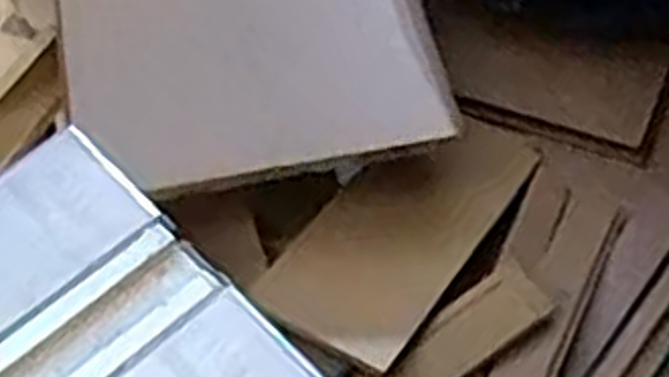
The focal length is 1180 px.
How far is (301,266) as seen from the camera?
2.050 feet

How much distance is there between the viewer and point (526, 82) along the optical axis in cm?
77.1

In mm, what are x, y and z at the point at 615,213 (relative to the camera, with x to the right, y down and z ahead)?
(164, 14, 696)

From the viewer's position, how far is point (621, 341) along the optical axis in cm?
64.8

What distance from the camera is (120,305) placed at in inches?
14.88

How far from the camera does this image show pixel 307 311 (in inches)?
23.79

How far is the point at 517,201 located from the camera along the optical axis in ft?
2.278

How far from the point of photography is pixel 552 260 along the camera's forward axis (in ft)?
2.184

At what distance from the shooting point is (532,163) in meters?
0.717

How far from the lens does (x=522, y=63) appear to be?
2.523 feet

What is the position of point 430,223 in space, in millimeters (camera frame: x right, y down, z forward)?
(54, 20, 670)

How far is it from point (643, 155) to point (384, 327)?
22.0 centimetres

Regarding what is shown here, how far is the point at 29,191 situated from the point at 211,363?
0.313 ft

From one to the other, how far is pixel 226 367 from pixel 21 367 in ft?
0.213

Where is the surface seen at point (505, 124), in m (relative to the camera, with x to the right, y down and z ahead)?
(0.106, -0.040, 0.732)

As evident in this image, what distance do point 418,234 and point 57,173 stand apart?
0.293 meters
